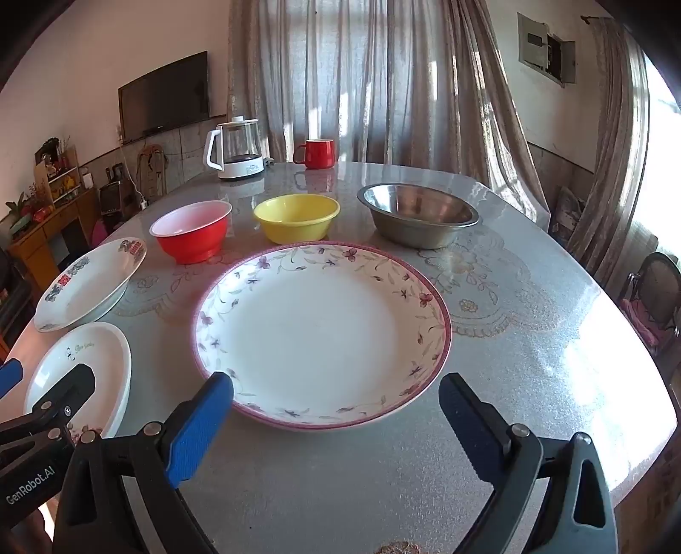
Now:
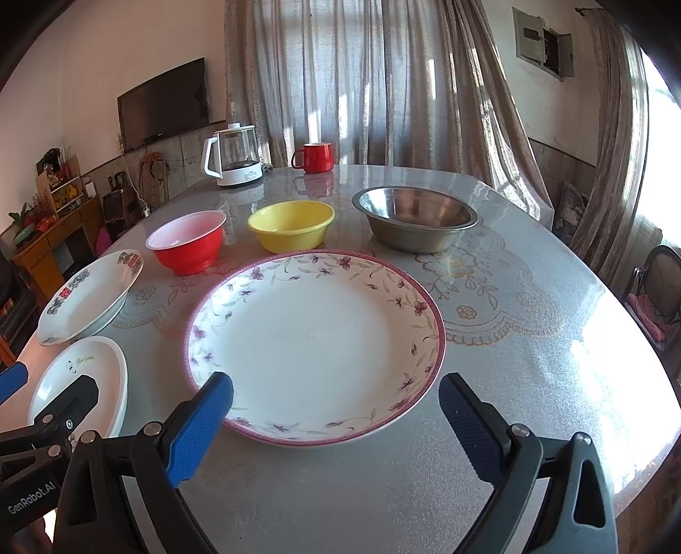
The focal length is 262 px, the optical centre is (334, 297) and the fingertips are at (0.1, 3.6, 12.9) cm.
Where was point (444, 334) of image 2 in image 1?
[450, 324]
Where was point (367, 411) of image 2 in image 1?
[376, 398]
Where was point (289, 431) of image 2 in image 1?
[300, 417]
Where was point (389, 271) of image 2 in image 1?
[394, 264]
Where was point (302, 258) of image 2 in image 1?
[309, 248]
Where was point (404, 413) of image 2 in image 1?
[413, 398]
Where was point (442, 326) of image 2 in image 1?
[448, 317]
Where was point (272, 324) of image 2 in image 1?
[279, 312]
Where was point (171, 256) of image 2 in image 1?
[175, 244]
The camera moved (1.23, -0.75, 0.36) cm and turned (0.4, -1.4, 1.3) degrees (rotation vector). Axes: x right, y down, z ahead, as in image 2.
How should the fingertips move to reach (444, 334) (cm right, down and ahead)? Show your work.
Match in image 1: (450, 324)
Lens distortion: too large to triangulate
Depth by eye: about 18.1 cm
Right of the camera: about 8.2 cm
Down from the camera: about 2.7 cm
From the fingertips = (right, down, depth) - fingertips = (8.2, 2.7, 18.1) - (0.1, 3.6, 12.9) = (8.1, -0.9, 5.2) cm
Between the fingers? no
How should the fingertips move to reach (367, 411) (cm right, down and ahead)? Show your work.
Match in image 1: (376, 398)
Lens distortion: too large to triangulate
Depth by eye: about 15.6 cm
Right of the camera: about 2.1 cm
Down from the camera: about 7.3 cm
From the fingertips = (right, down, depth) - fingertips = (2.1, 7.3, 15.6) - (0.1, 3.6, 12.9) = (2.0, 3.7, 2.7) cm
Between the fingers? no
